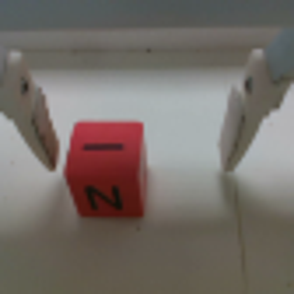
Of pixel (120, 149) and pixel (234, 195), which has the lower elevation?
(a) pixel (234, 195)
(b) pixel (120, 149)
a
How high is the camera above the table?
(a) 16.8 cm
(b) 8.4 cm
a
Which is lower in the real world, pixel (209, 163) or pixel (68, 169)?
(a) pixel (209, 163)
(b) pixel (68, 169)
a
